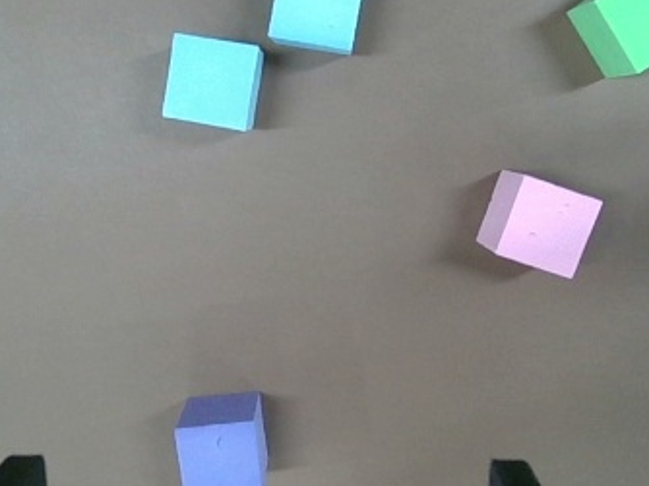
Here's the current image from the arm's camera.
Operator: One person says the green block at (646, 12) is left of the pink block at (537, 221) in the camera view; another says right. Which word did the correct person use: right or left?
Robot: right
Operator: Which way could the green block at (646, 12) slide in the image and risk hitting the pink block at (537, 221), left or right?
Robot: left
